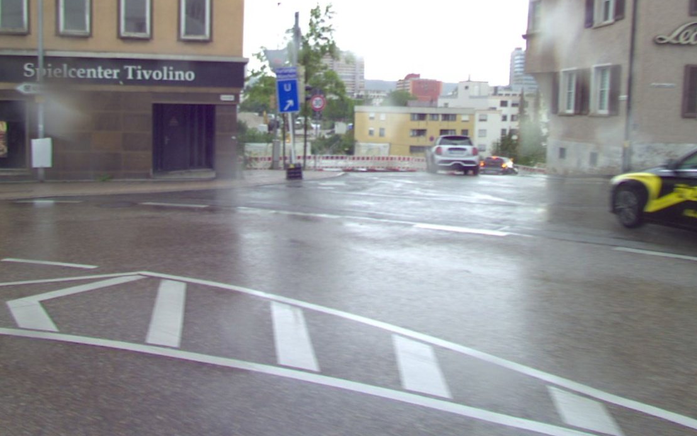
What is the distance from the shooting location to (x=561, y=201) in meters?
13.4

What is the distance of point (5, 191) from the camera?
15.9 meters

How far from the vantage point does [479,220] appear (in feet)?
35.2

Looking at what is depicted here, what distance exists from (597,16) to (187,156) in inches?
619

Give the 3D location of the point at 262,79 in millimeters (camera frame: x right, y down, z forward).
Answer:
(-4645, -7220, 33022)

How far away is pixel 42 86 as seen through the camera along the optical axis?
56.3 ft

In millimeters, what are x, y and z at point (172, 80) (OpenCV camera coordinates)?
(-5325, -4022, 18325)

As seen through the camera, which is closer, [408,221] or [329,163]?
[408,221]

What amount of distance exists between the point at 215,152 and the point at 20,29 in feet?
24.1

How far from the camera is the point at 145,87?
18.3 meters

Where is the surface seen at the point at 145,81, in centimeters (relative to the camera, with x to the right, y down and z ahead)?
(-609, -395, 1813)

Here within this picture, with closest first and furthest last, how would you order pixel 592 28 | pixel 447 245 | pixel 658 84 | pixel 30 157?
pixel 447 245, pixel 30 157, pixel 658 84, pixel 592 28

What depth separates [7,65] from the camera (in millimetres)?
17049

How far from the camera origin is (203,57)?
60.5 feet

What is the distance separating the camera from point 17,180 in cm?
1792

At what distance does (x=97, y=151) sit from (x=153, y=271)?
12.8 ft

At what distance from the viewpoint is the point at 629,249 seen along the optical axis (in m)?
8.32

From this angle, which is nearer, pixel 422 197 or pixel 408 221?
pixel 408 221

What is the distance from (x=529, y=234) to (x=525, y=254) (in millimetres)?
1600

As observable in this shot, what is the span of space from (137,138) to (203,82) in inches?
102

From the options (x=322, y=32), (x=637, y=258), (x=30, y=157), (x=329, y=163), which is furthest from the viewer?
(x=329, y=163)

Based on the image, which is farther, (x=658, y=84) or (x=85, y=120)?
(x=658, y=84)

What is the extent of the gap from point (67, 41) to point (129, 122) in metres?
2.86
